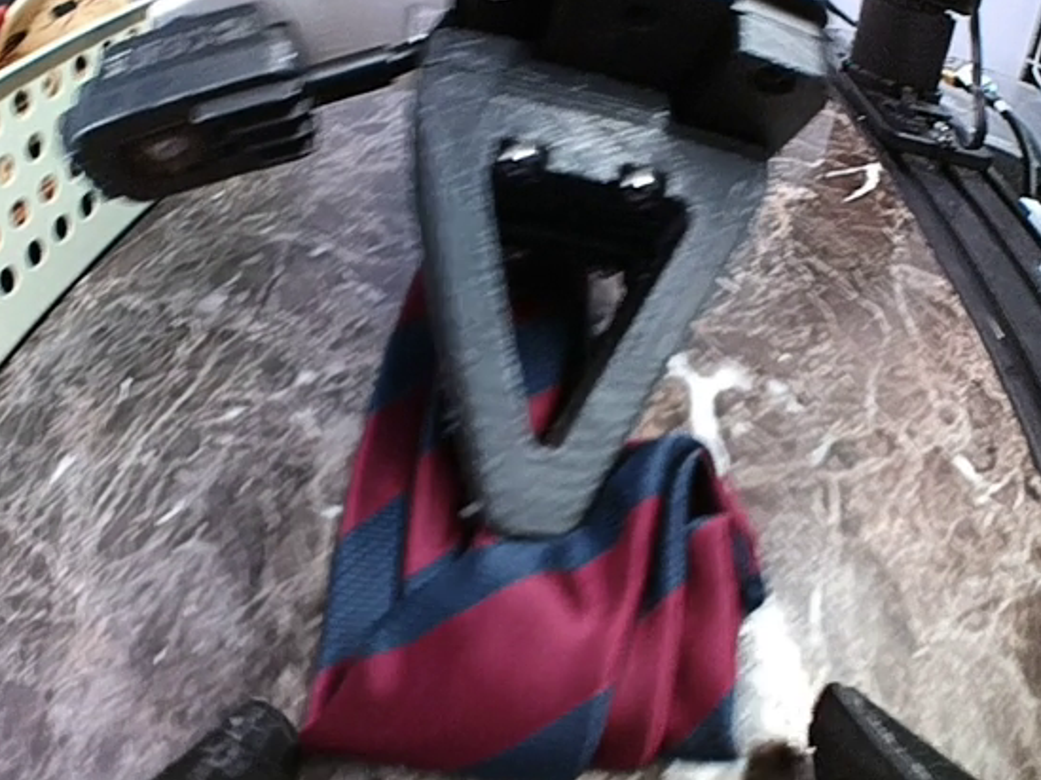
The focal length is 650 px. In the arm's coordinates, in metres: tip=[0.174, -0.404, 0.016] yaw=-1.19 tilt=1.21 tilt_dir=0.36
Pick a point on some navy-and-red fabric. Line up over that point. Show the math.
Navy-and-red fabric: pixel (486, 657)
Going straight down, the gripper lands at: (555, 740)
Gap right in the picture ≈ -0.010 m
Gap up in the picture ≈ 0.009 m
Picture right, in the arm's axes = (cos(yaw), sin(yaw)) = (cos(-1.19), sin(-1.19)) = (0.372, -0.928)
Picture up, in the arm's axes = (-sin(yaw), cos(yaw)) = (0.928, 0.372)
Move = gap right · picture right + gap up · picture up = -0.010 · (0.372, -0.928) + 0.009 · (0.928, 0.372) = (0.005, 0.013) m
Target = tip + move = (0.174, -0.404) + (0.005, 0.013) = (0.179, -0.391) m
Distance to move = √(0.005² + 0.013²) = 0.014 m
Lined up before moving (within 0.02 m)? 0.014 < 0.02, so yes
